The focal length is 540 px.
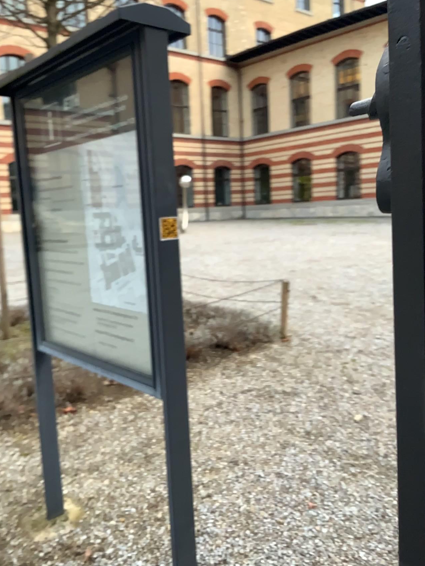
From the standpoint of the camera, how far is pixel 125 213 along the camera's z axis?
69.8 inches

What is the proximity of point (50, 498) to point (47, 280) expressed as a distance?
1.04 m

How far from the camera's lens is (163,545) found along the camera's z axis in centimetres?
229

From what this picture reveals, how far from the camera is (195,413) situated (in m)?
3.69

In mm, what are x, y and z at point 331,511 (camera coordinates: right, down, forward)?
(544, 1047, 2493)

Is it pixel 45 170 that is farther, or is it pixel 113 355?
pixel 45 170

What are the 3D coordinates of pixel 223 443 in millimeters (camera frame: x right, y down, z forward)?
(64, 951, 3206)

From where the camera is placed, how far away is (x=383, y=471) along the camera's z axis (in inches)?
111

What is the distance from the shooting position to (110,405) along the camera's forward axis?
3.77m

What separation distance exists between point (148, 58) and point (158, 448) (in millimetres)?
2269

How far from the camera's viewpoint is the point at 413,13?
0.36m

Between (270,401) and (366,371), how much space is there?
3.09 feet

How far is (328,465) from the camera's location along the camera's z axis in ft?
9.45

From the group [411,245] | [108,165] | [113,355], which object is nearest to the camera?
[411,245]

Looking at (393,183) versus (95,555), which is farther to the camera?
(95,555)

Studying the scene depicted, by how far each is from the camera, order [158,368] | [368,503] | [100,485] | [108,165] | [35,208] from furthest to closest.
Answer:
[100,485]
[368,503]
[35,208]
[108,165]
[158,368]

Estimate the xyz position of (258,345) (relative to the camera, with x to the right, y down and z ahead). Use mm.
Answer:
(424, 581, 4985)

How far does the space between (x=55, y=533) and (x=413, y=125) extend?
2543 mm

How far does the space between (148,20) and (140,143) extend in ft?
1.13

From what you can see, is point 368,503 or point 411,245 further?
point 368,503

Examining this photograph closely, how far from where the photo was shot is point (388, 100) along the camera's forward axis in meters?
0.40

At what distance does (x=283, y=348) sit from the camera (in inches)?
194

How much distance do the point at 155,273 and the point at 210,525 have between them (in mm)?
1369
